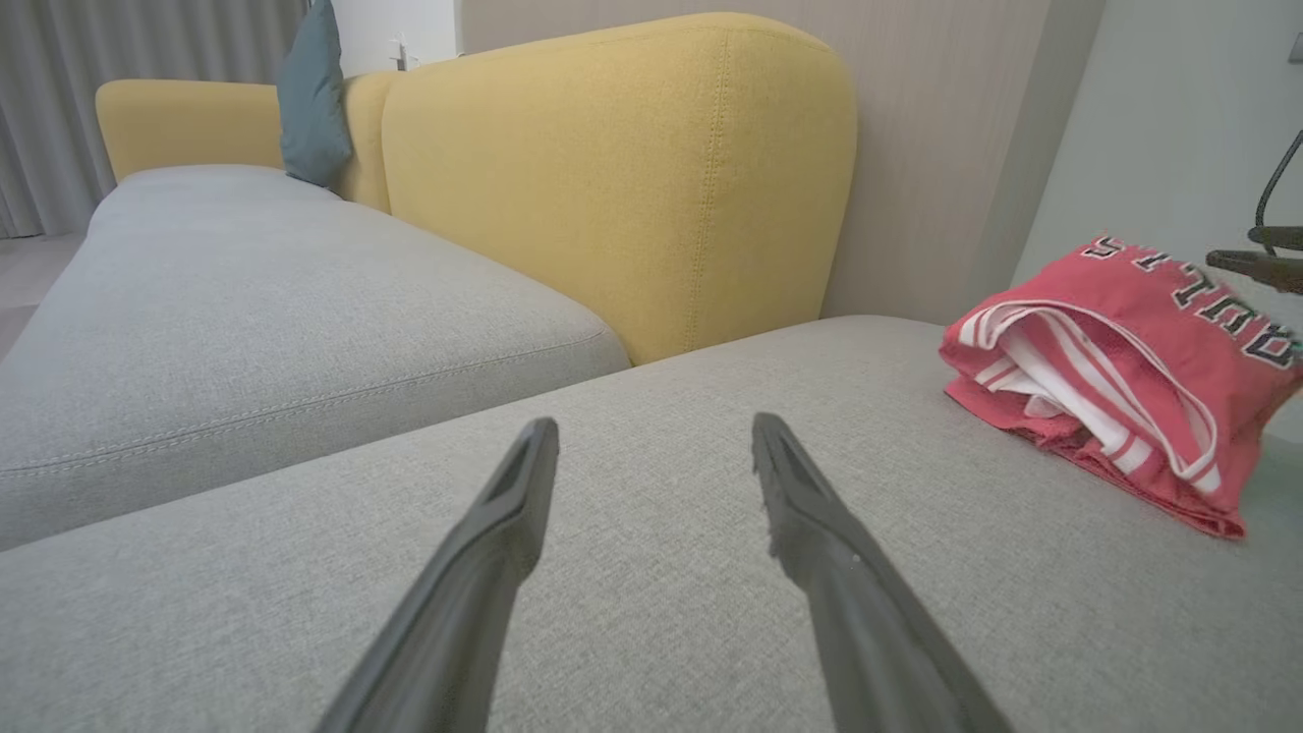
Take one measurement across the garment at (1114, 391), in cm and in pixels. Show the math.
True size: about 13.4 cm
Endpoints: (1078, 465), (1181, 261)
Apparent size = sqrt((1181 - 1078)^2 + (465 - 261)^2) = 229 px
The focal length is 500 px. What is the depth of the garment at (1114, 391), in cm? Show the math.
Depth = focal length * true size / apparent size = 500 * 13.4 / 229 = 29.3 cm
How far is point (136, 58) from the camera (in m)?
2.238
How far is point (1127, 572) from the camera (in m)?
0.204
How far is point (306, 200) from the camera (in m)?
1.147
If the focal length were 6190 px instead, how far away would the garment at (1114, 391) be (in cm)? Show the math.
Depth = focal length * true size / apparent size = 6190 * 13.4 / 229 = 362.2 cm
